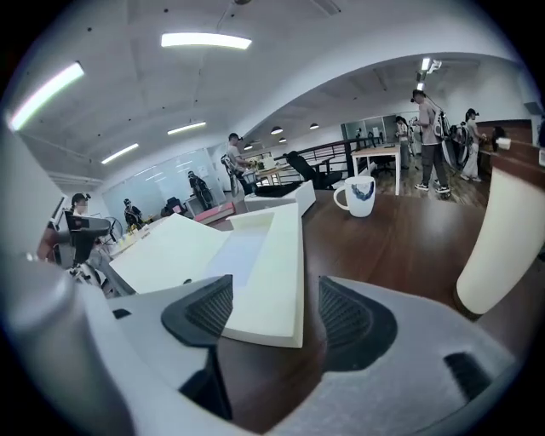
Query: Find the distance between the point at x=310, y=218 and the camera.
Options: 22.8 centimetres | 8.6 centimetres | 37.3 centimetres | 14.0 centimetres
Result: 37.3 centimetres
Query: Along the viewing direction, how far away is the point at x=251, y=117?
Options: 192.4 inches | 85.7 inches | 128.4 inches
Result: 128.4 inches
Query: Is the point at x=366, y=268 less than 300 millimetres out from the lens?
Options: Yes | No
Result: Yes
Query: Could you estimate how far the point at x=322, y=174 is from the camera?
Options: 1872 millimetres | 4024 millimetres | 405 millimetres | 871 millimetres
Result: 1872 millimetres
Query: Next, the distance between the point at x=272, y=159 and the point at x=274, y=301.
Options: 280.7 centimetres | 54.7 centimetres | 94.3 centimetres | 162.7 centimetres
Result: 280.7 centimetres
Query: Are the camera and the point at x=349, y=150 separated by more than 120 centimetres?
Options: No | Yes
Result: Yes
